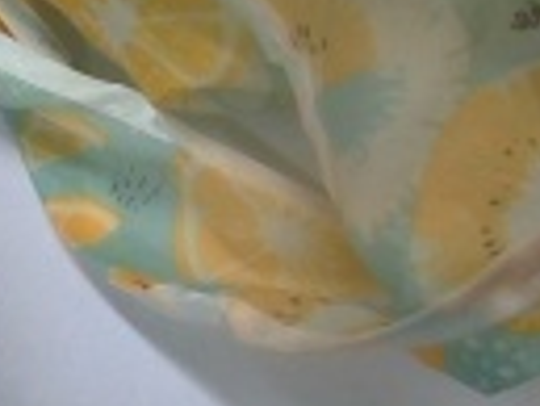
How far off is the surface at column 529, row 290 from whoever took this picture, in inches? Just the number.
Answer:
5
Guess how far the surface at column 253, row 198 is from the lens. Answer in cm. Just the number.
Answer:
18
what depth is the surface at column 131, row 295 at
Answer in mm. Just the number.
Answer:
190
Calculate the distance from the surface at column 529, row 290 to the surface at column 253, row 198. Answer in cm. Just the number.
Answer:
7
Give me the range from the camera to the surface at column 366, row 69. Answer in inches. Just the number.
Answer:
5
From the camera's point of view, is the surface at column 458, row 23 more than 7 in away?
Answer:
no
